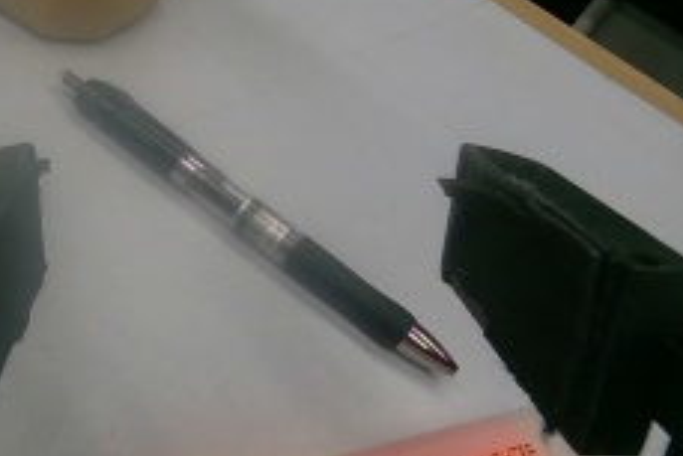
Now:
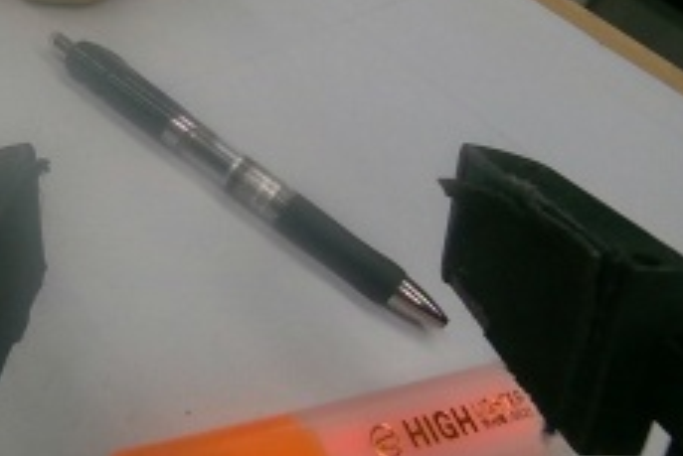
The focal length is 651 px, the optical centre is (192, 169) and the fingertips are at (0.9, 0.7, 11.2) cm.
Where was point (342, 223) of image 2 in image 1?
[351, 267]
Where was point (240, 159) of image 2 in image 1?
[248, 201]
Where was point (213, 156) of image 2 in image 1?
[221, 198]
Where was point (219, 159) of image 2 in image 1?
[227, 201]
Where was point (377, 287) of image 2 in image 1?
[386, 333]
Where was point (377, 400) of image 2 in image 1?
[387, 453]
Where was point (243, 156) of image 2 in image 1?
[251, 198]
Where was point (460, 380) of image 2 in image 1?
[472, 431]
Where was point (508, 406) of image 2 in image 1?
out of view
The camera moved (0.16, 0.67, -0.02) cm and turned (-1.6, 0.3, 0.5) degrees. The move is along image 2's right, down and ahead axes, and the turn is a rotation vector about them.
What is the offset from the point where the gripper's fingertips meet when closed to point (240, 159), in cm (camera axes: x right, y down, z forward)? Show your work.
In image 1: (248, 201)
Lens distortion: small
Without the rotation = (248, 201) rotated by (1.6, -0.3, -0.5) degrees = (245, 182)
Parallax in y = 182 - 159 = 23 px
Pixels from centre = 182 - 169 = 13 px
Depth = (focal length · move down - pixels from centre · move ahead) / parallax = (651 · 0.67 - 13 · (-0.02)) / 23 = (436.17 - (-0.26)) / 23 = 436.43 / 23 = 19.0 cm
Right of the camera = (x - centre x) · depth / focal length = (240 - 192) · 19.0 / 651 = 1.4 cm
Down from the camera = (y - centre y) · depth / focal length = (159 - 169) · 19.0 / 651 = -0.3 cm
From the fingertips = (right, down, depth) - fingertips = (1.4, -0.3, 19.0) - (0.9, 0.7, 11.2) = (0.5, -1.0, 7.8) cm
Between the fingers? no
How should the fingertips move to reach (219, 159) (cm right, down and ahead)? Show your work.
In image 1: (227, 201)
Lens distortion: small
Without the rotation = (227, 201) rotated by (1.6, -0.3, -0.5) degrees = (224, 182)
Parallax in y = 182 - 159 = 23 px
Pixels from centre = 182 - 169 = 13 px
Depth = (focal length · move down - pixels from centre · move ahead) / parallax = (651 · 0.67 - 13 · (-0.02)) / 23 = (436.17 - (-0.26)) / 23 = 436.43 / 23 = 19.0 cm
Right of the camera = (x - centre x) · depth / focal length = (219 - 192) · 19.0 / 651 = 0.8 cm
Down from the camera = (y - centre y) · depth / focal length = (159 - 169) · 19.0 / 651 = -0.3 cm
From the fingertips = (right, down, depth) - fingertips = (0.8, -0.3, 19.0) - (0.9, 0.7, 11.2) = (-0.1, -1.0, 7.8) cm
Between the fingers? no
